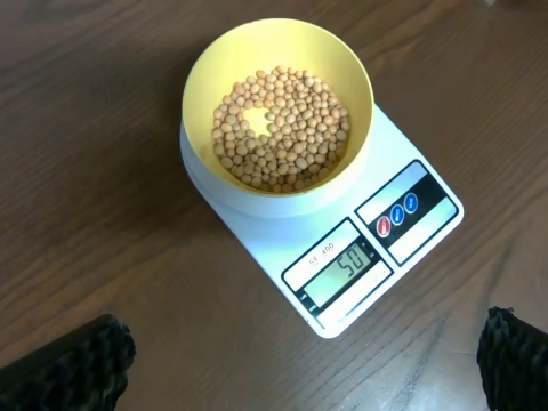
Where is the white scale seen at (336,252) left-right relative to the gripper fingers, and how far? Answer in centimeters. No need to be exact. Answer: Right: 2 cm.
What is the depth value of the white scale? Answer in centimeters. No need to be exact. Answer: 28 cm.
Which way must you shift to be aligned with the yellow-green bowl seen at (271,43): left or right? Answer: Left.
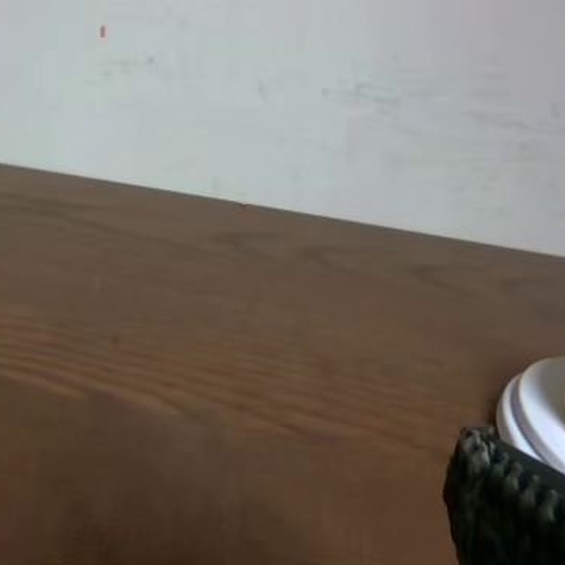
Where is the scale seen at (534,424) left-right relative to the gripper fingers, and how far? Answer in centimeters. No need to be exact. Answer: Right: 19 cm.
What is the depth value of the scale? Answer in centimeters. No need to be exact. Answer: 30 cm.
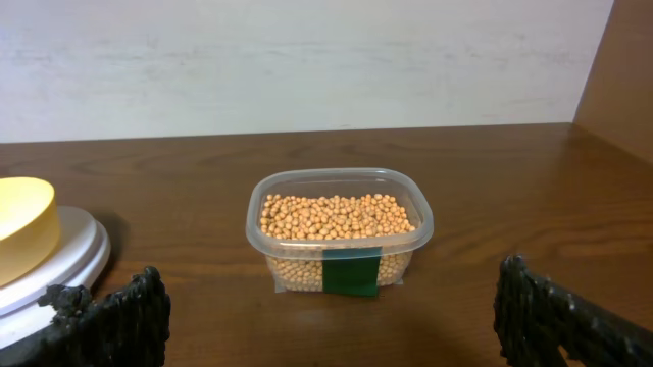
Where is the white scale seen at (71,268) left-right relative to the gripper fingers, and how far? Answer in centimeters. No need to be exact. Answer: Left: 22 cm.
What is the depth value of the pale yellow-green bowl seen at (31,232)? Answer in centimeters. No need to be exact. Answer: 26 cm.
